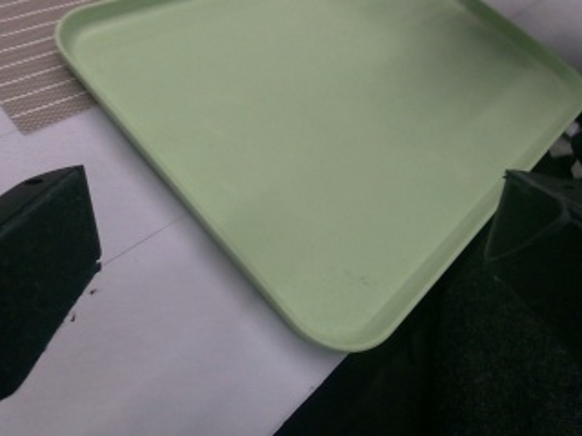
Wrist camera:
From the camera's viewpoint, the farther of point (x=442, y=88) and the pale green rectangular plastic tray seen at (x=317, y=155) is point (x=442, y=88).
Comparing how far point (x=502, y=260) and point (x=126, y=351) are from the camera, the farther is point (x=126, y=351).
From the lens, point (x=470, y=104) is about 33 cm away.
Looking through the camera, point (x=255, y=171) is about 23 cm away.
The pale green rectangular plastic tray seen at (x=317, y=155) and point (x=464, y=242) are 10 cm apart.
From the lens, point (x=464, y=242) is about 24 cm away.
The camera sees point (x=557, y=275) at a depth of 7 cm.
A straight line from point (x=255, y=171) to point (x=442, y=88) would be 19 cm long.
